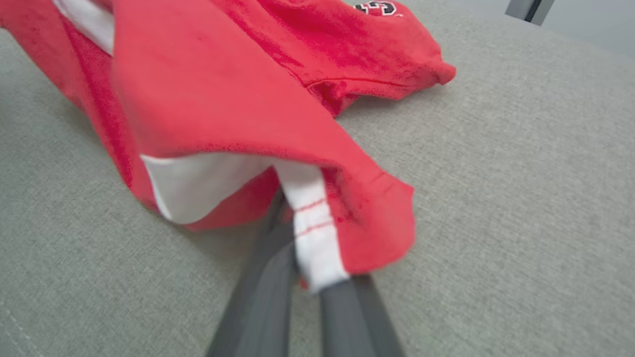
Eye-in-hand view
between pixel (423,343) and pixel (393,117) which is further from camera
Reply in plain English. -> Between pixel (423,343) and pixel (393,117), the greater distance from the camera belongs to pixel (393,117).
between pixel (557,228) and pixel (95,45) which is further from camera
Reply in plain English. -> Between pixel (557,228) and pixel (95,45), the greater distance from the camera belongs to pixel (557,228).
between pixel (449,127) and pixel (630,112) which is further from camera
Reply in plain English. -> Between pixel (449,127) and pixel (630,112), the greater distance from the camera belongs to pixel (630,112).
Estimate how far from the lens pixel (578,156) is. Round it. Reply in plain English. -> The camera sees pixel (578,156) at a depth of 22cm.
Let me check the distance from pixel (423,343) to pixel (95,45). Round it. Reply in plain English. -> The Euclidean distance from pixel (423,343) to pixel (95,45) measures 19cm.
